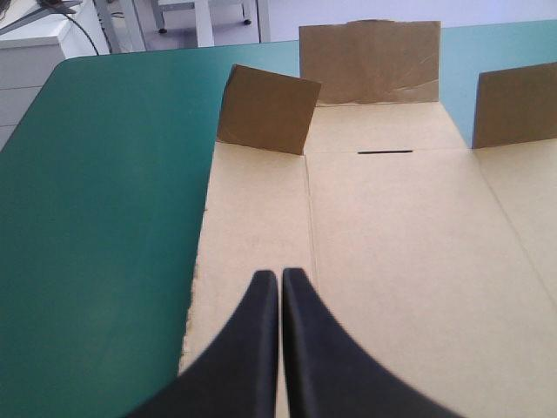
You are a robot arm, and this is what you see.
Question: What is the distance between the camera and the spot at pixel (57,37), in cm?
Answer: 129.6

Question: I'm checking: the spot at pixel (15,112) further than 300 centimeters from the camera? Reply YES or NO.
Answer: NO

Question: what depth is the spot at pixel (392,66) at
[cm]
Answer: 53.6

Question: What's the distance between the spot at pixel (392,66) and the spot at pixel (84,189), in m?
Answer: 0.386

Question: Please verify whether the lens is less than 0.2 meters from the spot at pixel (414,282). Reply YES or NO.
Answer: NO

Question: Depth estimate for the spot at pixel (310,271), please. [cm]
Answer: 36.1

